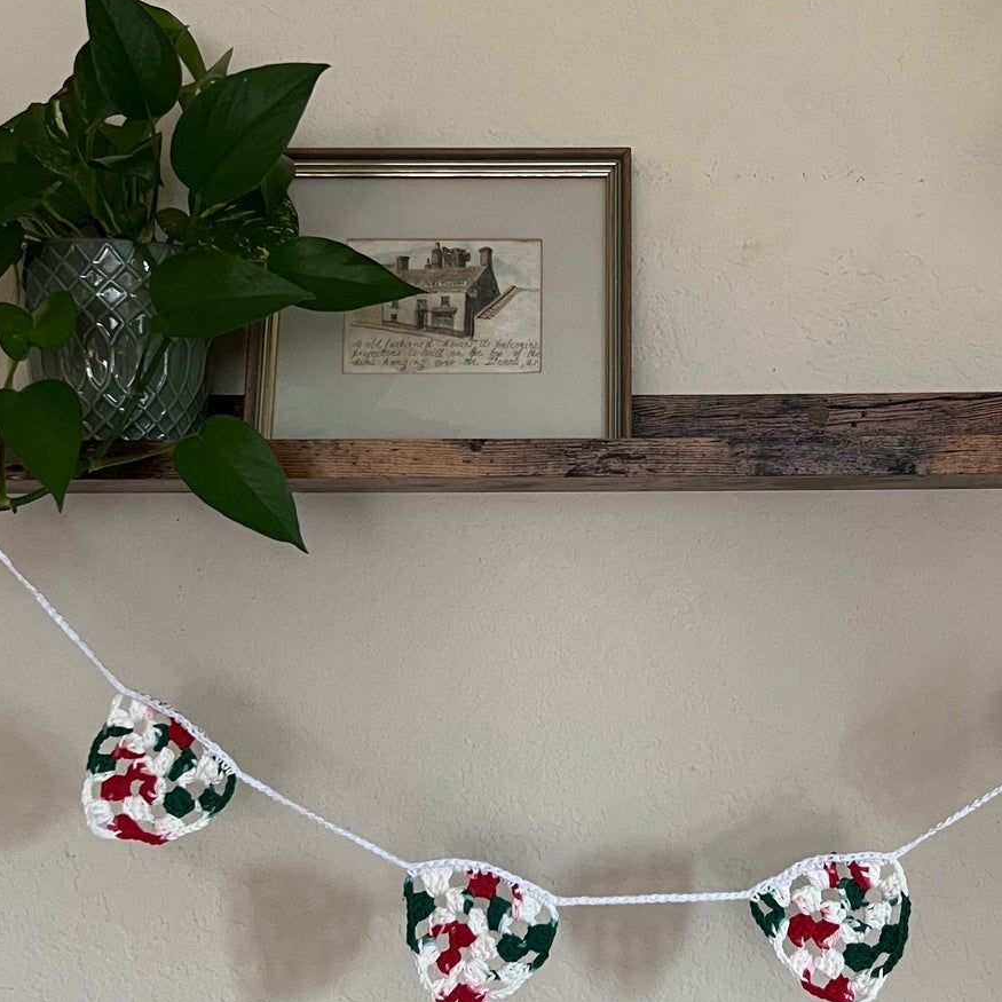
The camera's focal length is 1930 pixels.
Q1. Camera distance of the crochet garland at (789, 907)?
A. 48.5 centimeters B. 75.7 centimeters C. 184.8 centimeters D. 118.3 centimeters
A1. D. 118.3 centimeters

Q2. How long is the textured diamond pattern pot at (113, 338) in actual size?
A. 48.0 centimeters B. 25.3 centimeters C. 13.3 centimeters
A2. C. 13.3 centimeters

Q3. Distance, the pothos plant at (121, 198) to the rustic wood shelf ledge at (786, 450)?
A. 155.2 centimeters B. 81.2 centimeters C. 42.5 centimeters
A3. C. 42.5 centimeters

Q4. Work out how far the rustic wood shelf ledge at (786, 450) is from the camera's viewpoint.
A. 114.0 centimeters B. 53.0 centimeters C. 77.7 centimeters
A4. A. 114.0 centimeters

